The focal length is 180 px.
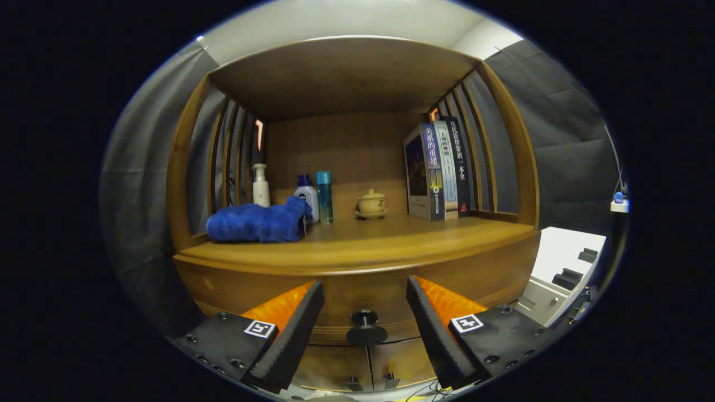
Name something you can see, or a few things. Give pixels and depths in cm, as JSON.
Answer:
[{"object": "small lidded cup", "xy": [371, 202], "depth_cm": 42.8}, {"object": "folded blue towel", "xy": [257, 222], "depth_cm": 22.6}, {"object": "desk", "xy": [390, 240], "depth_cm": 23.6}]

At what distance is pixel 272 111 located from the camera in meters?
0.398

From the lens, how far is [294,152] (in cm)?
48.7

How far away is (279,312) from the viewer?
8.7 centimetres

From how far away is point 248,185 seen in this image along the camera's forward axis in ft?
1.280

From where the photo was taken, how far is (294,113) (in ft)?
1.426

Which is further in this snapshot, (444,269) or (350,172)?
(350,172)

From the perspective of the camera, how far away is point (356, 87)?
33.6cm

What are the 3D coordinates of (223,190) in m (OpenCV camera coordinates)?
(-0.280, -0.042, 0.284)

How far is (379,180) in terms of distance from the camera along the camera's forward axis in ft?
1.664

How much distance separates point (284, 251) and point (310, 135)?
1.377 feet

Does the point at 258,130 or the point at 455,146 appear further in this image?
the point at 258,130

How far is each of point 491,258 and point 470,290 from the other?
0.048 m

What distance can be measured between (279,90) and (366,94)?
21.5 centimetres

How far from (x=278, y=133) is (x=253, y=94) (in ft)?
0.662

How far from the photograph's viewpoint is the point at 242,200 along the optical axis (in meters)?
0.362

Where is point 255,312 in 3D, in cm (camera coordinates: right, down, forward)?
(-6.7, 7.4, 8.0)

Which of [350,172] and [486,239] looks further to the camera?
[350,172]
